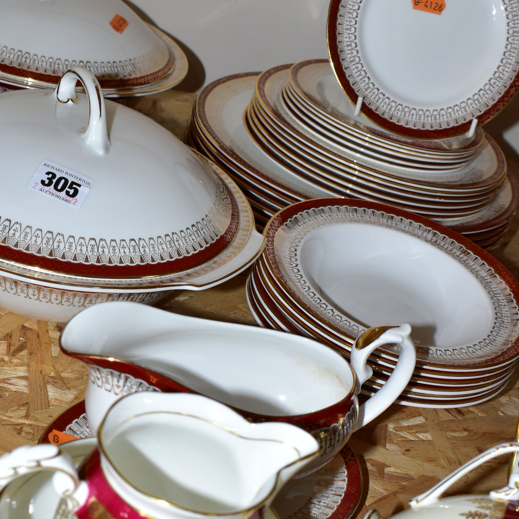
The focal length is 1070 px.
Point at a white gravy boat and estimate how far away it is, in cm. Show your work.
Pixel: (232, 367)
Endpoints: (61, 344), (401, 391)
Apparent span = √((401 - 61)² + (391 - 344)²) = 343 px
Real span ≈ 19.8 cm
Distance from the camera = focal length × real span / apparent span = 1070 × 19.8 / 343 = 61.8 cm
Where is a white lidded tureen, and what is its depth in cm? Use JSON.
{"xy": [68, 201], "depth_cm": 65.8}
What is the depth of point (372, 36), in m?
0.943
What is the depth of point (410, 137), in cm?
92.5
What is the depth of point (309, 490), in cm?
64.8
